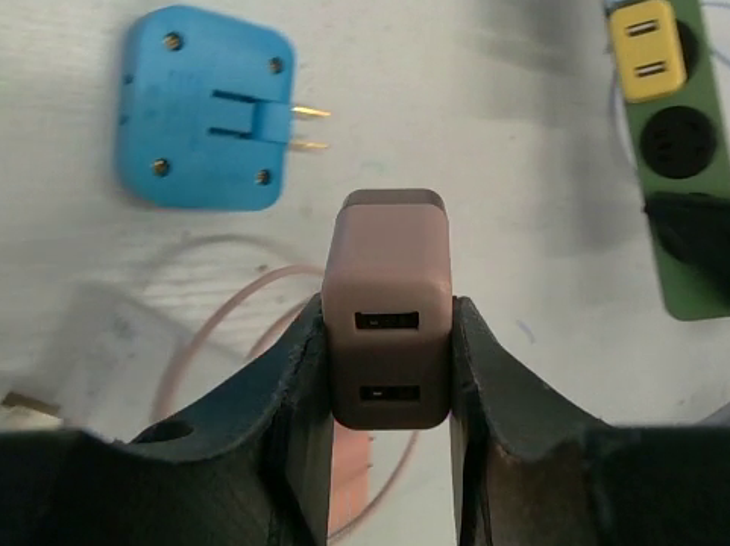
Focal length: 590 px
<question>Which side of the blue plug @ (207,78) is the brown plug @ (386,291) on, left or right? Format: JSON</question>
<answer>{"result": "right"}</answer>
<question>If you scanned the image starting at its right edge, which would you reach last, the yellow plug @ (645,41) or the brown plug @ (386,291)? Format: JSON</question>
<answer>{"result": "the brown plug"}</answer>
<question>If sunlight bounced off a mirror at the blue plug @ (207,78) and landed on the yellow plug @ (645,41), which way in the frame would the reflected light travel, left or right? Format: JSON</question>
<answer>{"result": "right"}</answer>
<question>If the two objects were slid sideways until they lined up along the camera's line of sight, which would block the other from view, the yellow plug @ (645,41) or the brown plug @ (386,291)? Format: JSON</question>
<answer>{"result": "the brown plug"}</answer>
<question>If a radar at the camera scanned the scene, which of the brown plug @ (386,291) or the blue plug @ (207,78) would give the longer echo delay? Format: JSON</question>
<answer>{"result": "the blue plug"}</answer>
